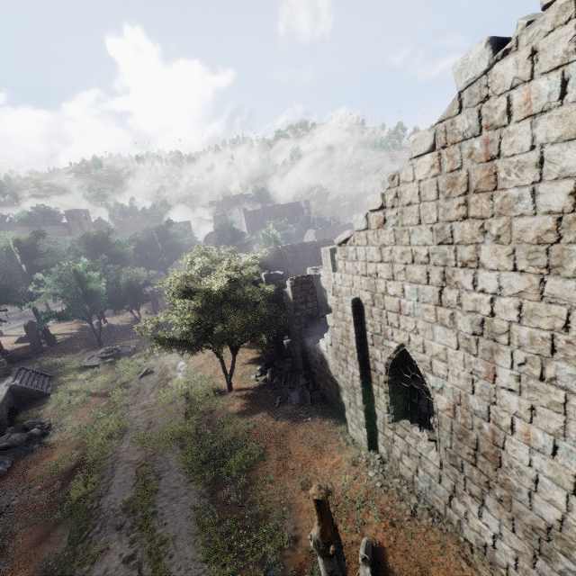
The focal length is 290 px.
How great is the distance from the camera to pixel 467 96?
5.00 m

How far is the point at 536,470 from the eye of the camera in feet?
17.7

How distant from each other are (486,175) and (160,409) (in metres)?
17.7

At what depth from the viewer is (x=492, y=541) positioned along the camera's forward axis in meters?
6.71

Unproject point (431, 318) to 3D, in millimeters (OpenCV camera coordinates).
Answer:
(3473, 730, 6969)

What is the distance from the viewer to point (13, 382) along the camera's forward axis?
1911 centimetres

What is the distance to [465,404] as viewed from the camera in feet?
21.6

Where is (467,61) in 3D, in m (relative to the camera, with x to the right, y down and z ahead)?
(2.99, -3.77, 4.80)

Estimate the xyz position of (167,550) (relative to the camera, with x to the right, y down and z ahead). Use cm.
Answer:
(-349, 763, 838)

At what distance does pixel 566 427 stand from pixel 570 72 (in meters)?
5.32

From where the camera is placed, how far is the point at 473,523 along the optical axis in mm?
7137

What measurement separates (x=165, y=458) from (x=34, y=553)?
430cm

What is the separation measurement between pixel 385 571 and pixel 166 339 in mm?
12480

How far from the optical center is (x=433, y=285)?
6680mm

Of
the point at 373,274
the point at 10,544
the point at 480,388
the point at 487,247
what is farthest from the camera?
the point at 10,544

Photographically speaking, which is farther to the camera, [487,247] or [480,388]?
[480,388]

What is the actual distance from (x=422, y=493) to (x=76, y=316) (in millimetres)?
31785

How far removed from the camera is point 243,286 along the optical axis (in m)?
14.9

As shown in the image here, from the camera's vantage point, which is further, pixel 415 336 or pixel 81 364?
pixel 81 364

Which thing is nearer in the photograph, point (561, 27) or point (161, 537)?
point (561, 27)

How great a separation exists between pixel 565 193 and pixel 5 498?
19.7 metres

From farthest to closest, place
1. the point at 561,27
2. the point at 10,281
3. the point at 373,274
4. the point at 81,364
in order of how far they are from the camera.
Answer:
the point at 10,281 → the point at 81,364 → the point at 373,274 → the point at 561,27

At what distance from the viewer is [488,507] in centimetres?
662
